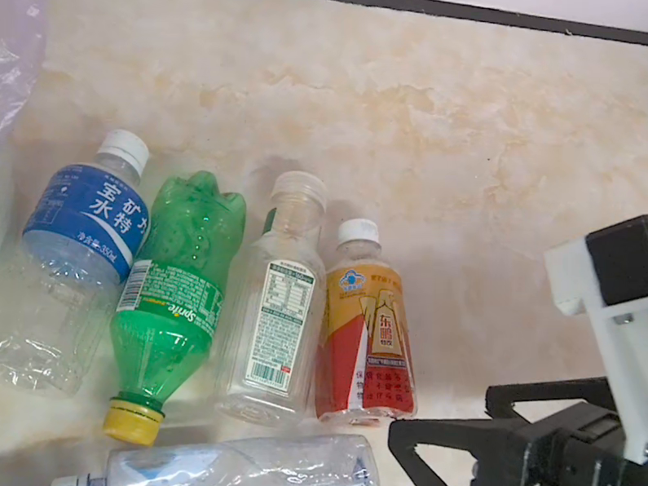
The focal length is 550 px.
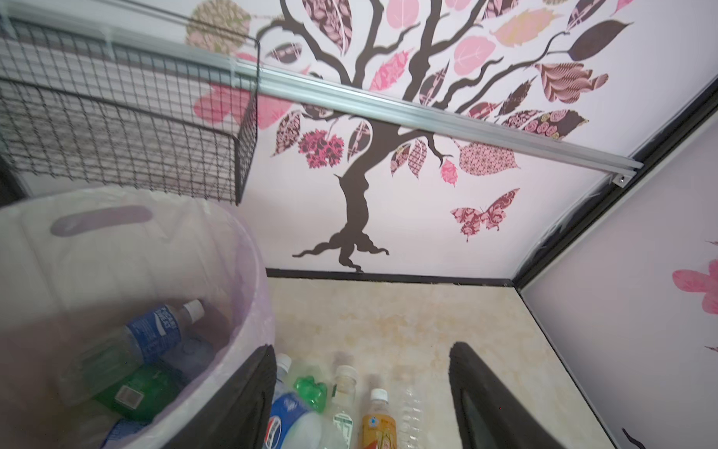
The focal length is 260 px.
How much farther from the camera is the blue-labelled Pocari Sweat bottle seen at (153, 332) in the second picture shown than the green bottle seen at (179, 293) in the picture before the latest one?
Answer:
2.6 inches.
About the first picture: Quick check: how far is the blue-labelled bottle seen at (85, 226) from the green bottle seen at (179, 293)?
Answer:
2.5 inches.
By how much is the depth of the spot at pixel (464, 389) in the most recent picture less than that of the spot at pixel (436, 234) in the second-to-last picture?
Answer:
15.3 inches.
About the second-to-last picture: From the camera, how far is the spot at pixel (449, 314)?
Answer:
17.5 inches.
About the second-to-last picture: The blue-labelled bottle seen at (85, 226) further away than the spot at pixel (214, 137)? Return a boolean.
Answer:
False
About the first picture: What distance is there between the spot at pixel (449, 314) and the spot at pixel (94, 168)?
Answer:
11.2 inches.
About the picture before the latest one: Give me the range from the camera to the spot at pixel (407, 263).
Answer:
17.7 inches.
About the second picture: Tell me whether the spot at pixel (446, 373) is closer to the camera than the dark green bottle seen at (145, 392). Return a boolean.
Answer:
False
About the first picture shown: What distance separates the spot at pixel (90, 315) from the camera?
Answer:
11.8 inches.
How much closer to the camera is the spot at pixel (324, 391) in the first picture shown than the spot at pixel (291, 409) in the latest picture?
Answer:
2.4 inches.
